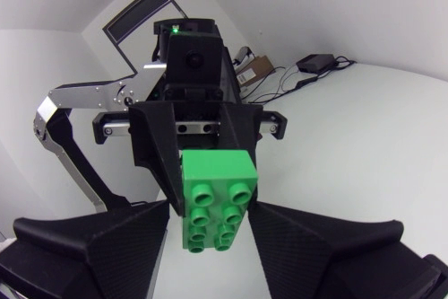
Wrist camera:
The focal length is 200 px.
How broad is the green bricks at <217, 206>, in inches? 1.1
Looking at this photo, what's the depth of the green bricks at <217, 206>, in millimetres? 90
